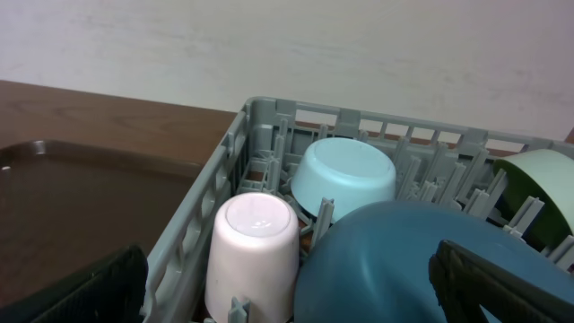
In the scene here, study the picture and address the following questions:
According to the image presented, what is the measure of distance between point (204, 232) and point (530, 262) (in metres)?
0.23

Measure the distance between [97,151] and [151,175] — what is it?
0.09 metres

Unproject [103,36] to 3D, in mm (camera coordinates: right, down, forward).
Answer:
(-354, -243, 565)

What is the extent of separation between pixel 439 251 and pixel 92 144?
0.46 m

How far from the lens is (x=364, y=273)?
0.17 m

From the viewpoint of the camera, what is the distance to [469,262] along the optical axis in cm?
7.6

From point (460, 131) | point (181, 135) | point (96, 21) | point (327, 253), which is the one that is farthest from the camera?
point (96, 21)

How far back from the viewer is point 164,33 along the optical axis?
0.56 m

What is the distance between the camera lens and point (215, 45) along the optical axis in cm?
55.9

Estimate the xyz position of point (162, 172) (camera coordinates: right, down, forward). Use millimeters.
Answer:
(-169, 17, 403)

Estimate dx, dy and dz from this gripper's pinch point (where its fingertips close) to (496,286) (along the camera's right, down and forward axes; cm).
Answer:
(4.9, -0.6, -2.8)

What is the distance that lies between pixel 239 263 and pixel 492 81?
0.61m

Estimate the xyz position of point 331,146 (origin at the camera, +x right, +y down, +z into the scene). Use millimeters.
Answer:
(52, -15, 325)

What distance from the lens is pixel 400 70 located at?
0.56 m

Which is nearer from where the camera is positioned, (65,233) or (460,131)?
(65,233)

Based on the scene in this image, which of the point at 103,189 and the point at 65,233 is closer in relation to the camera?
the point at 65,233

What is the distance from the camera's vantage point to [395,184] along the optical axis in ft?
0.98

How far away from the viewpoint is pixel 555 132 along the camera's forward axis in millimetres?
597

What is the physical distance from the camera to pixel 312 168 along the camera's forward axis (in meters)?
0.30

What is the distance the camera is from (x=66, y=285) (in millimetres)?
67

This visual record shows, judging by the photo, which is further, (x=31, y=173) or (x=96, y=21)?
(x=96, y=21)

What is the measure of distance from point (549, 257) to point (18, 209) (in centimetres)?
55.9

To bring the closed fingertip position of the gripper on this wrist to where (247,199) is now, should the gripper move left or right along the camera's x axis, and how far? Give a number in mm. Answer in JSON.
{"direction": "left", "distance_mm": 26}

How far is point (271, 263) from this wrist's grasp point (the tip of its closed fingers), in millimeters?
94

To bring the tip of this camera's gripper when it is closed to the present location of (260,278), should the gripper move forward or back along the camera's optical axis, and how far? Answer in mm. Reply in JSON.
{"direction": "forward", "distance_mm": 91}

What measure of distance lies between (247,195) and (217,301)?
77mm

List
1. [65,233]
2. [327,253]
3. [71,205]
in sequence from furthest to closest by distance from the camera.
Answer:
1. [71,205]
2. [65,233]
3. [327,253]
